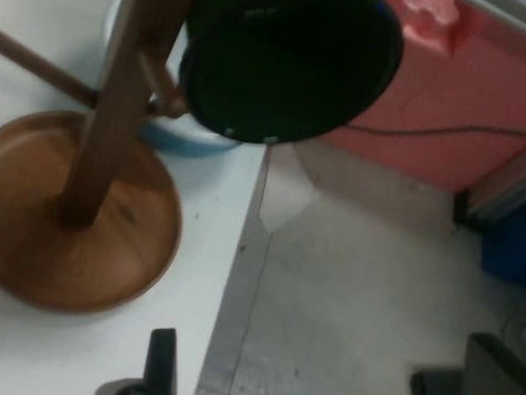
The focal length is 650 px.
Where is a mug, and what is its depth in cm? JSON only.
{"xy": [289, 64], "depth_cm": 30.8}
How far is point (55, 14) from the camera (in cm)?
53.5
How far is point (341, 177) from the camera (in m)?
1.325
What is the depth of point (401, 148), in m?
1.268
